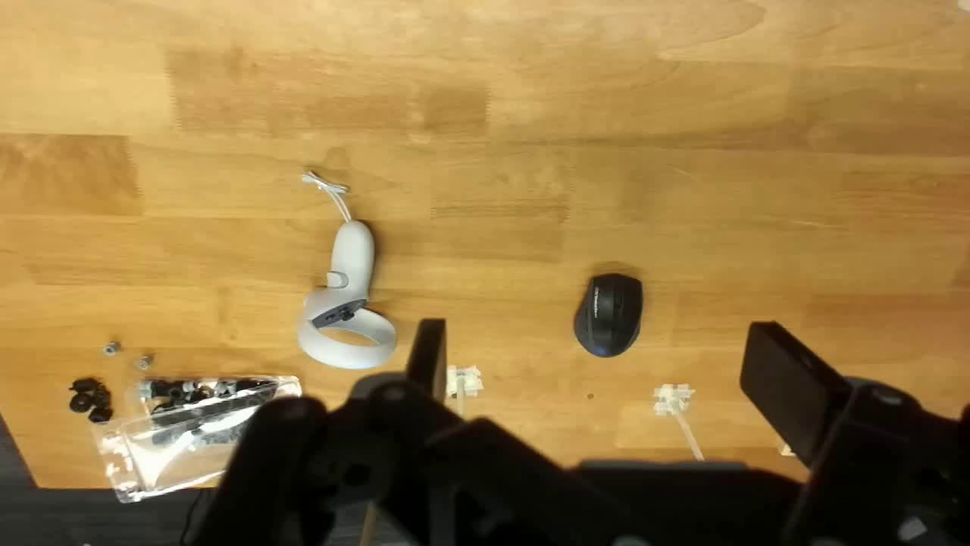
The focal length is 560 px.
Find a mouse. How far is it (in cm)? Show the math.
Position in the image: (610, 315)
Opposite edges: (602, 357), (614, 273)
Size in the image = √((614 - 602)² + (357 - 273)²) = 85 px
Physical size ≈ 9.2 cm
Distance from the camera = focal length × physical size / size in the image = 560 × 9.2 / 85 = 60.6 cm
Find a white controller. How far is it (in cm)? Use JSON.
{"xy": [352, 262], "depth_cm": 53.6}
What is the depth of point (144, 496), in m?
0.650
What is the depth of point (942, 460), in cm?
11.1
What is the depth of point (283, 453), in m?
0.096
